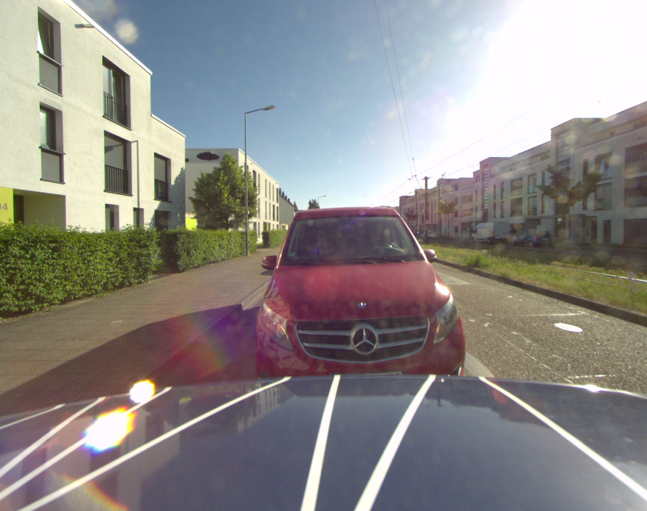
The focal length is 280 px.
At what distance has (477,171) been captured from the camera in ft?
162

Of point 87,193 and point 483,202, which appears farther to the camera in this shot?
point 483,202

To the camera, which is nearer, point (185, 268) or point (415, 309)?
point (415, 309)

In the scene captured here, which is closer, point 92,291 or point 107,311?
point 107,311

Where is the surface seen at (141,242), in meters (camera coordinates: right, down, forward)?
(-4.71, -0.38, 7.63)

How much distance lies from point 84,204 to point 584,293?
14.8m

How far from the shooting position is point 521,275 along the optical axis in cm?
820

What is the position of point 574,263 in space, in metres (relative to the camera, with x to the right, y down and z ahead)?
(10.21, 0.32, 10.91)

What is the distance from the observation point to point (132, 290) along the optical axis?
7652mm

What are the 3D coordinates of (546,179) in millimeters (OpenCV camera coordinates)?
(26596, -9023, 31453)

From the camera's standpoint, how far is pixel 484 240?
105 feet

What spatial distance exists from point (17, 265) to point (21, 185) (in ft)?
17.7

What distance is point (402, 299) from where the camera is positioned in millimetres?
2476

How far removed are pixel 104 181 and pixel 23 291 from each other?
799 cm

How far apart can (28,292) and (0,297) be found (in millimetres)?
400

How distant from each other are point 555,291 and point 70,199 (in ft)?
46.9

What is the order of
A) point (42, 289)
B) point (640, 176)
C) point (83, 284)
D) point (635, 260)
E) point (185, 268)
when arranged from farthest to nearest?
point (640, 176) > point (635, 260) > point (185, 268) > point (83, 284) > point (42, 289)

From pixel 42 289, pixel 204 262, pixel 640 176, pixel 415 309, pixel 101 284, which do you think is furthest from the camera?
pixel 640 176

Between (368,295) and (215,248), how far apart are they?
11390 millimetres

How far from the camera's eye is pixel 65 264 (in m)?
5.69

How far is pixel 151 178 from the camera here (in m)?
13.8

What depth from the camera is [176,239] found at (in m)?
9.75

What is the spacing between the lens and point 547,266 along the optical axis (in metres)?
11.8
